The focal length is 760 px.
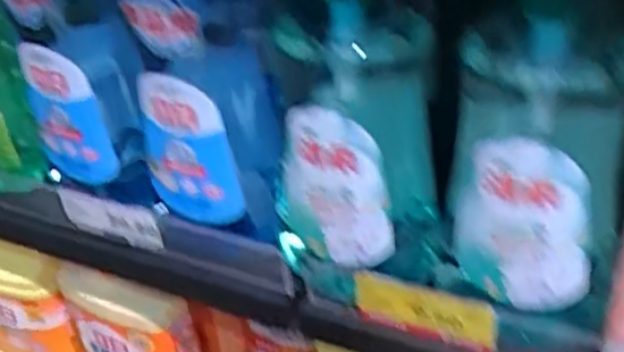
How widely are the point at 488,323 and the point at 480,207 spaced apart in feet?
0.27

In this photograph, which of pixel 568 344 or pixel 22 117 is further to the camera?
pixel 22 117

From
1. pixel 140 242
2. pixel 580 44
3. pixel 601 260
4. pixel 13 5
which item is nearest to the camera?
pixel 580 44

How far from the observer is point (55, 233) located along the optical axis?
0.62m

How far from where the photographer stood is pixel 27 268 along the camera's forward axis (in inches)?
29.31

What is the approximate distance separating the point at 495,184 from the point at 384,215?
9.0 centimetres

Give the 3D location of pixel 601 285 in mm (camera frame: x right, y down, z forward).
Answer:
(177, 67, 468)

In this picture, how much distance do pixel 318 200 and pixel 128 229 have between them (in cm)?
17.0

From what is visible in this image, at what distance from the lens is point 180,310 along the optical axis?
694 millimetres

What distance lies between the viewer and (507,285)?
0.47 metres

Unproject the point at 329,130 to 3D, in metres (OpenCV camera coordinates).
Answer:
(0.011, -0.029, 0.472)

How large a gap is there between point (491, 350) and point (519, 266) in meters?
0.06

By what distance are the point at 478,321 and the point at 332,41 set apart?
0.20 meters

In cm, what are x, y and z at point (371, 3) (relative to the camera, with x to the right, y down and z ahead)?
(3.7, -10.6, 46.4)

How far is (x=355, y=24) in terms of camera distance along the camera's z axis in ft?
1.44

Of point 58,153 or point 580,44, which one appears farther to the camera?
point 58,153

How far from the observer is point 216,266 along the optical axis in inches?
22.43

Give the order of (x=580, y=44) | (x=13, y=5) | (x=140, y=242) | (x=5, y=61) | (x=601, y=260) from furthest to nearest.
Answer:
(x=5, y=61) > (x=140, y=242) > (x=13, y=5) > (x=601, y=260) > (x=580, y=44)

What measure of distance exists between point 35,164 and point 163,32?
0.25 metres

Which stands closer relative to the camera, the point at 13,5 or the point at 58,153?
the point at 13,5

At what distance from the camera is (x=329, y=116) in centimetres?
45.9

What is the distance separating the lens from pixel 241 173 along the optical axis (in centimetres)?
54.3

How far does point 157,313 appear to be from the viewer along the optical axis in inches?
27.39
